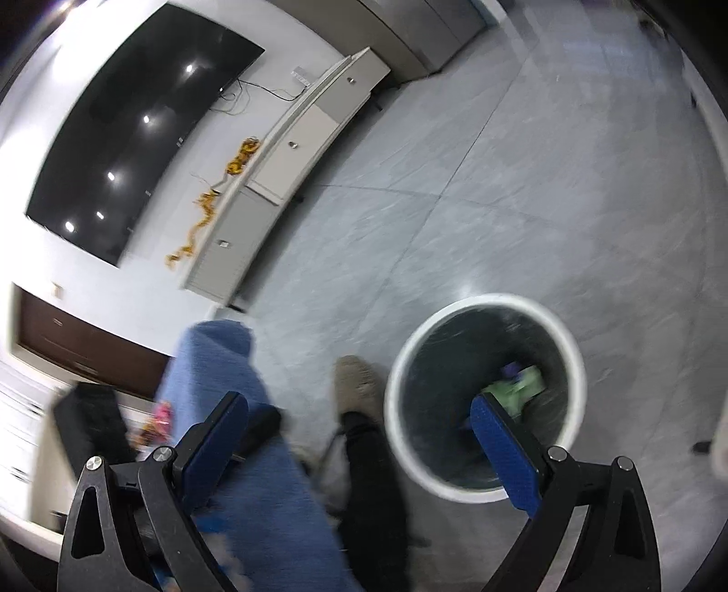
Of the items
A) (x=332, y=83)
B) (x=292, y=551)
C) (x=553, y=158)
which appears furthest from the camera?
(x=332, y=83)

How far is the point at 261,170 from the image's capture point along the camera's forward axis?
1238mm

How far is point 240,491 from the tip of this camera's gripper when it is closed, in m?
0.236

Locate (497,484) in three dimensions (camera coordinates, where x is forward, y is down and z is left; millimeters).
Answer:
(246, 189, -155)

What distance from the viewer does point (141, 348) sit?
192.6cm

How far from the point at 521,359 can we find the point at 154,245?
180.5 cm

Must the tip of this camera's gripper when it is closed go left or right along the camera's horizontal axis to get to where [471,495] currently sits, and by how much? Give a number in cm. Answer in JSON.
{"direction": "right", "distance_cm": 12.0}

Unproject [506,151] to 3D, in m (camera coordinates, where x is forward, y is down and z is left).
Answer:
(0.682, -0.522, -0.463)

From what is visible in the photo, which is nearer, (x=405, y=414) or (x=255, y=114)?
(x=405, y=414)

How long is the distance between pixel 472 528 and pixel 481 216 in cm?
76.5

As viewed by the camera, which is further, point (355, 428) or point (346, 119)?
point (346, 119)

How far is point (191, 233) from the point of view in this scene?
4.319 ft

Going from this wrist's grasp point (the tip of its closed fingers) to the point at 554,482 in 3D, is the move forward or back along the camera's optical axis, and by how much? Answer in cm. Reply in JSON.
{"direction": "back", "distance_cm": 7.2}

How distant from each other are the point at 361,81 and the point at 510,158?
3.822 feet

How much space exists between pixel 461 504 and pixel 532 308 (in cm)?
43.3

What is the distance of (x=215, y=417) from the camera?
0.303 ft

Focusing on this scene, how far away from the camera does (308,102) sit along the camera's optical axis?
117.2cm

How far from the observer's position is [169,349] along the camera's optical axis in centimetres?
160.3

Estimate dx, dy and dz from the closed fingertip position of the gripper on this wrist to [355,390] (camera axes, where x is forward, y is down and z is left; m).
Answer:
(0.512, 0.136, 0.013)

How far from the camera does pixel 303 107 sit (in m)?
1.171

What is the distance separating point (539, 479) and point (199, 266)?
1.527 metres

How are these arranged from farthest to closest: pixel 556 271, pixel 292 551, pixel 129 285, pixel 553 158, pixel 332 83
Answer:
pixel 129 285 → pixel 332 83 → pixel 553 158 → pixel 556 271 → pixel 292 551

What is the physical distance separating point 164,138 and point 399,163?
127.6 cm

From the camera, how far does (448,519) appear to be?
0.453 metres

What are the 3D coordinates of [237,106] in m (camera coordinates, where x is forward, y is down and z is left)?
(1.183, -1.245, 0.728)

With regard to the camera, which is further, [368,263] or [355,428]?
[368,263]

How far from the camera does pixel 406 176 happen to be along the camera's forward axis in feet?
3.173
